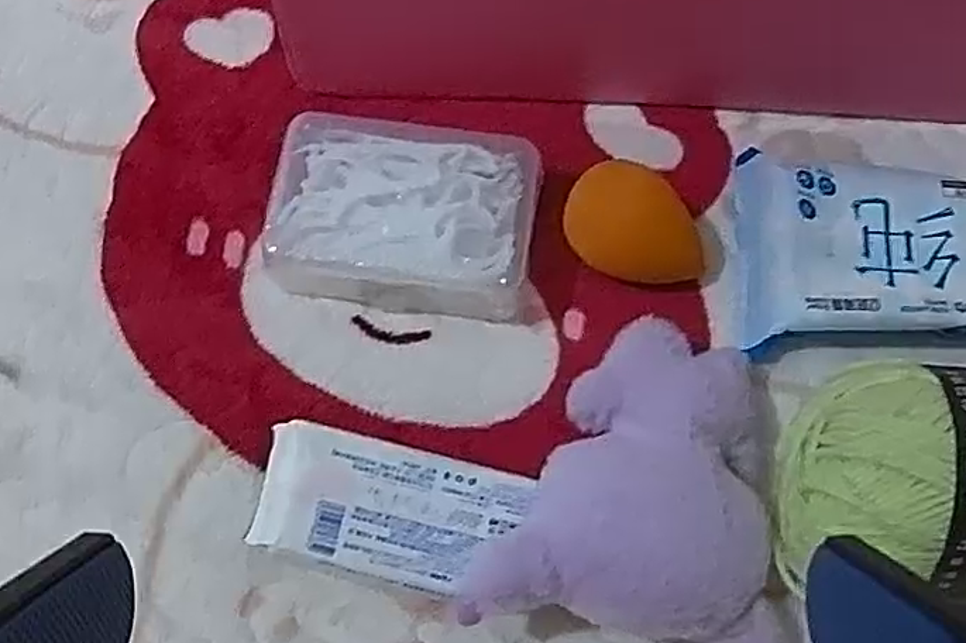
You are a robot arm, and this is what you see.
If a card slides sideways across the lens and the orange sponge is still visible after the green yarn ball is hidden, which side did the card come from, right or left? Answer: Right.
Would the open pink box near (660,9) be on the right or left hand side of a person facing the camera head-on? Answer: Left.
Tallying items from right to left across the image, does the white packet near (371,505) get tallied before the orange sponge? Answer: No.
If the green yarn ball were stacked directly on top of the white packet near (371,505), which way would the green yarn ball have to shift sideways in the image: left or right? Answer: Left.
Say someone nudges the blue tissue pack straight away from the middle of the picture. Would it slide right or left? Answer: Right.
